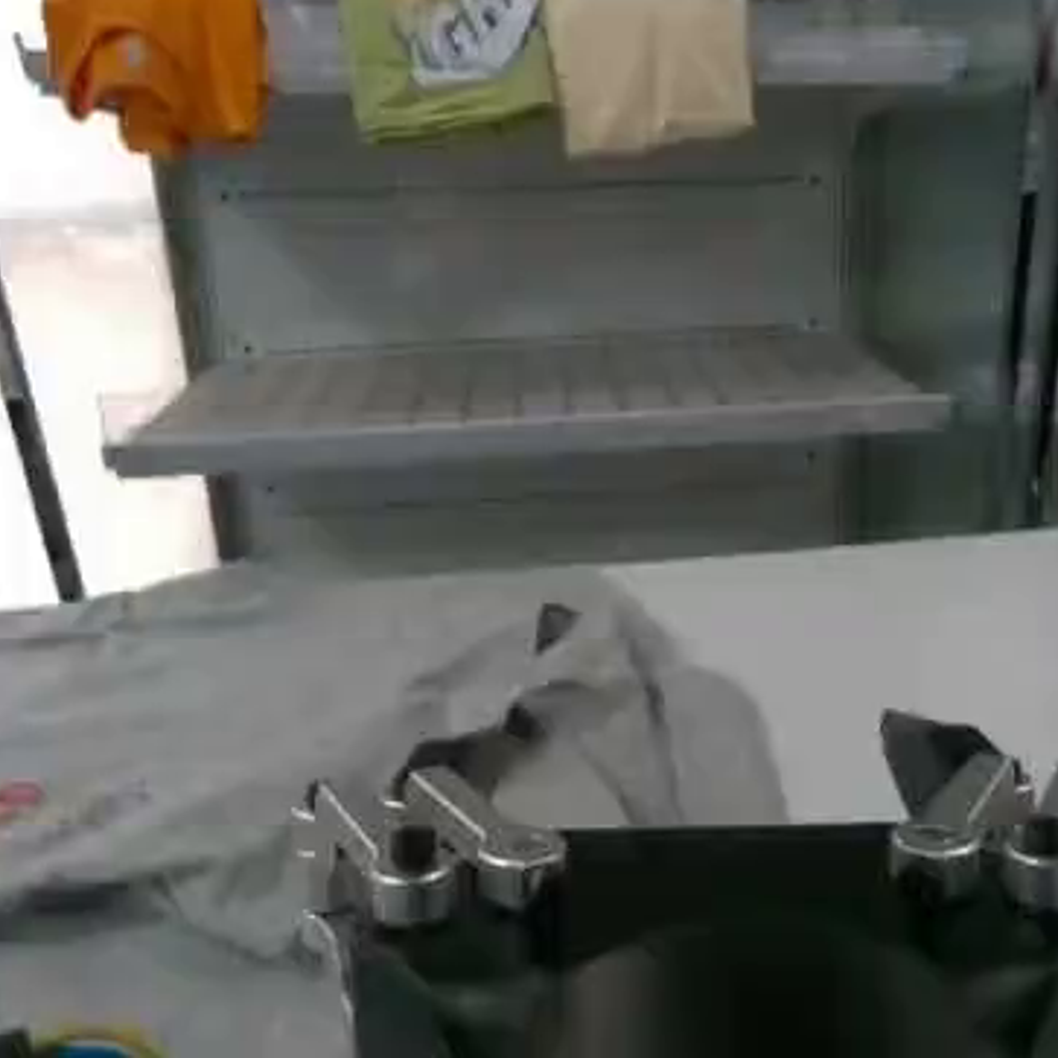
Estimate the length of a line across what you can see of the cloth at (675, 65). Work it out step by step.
Real size ≈ 18.6 cm
Opposite edges: (555, 72), (747, 61)
Apparent size = √((747 − 555)² + (72 − 61)²) = 192 px
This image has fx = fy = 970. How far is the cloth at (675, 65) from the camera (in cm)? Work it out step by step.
Distance = focal length × real size / apparent size = 970 × 18.6 / 192 = 94.0 cm
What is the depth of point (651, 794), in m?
0.343
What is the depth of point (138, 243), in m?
1.445
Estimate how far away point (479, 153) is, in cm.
126.9
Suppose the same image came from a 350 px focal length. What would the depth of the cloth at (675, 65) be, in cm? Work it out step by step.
Distance = focal length × real size / apparent size = 350 × 18.6 / 192 = 33.9 cm
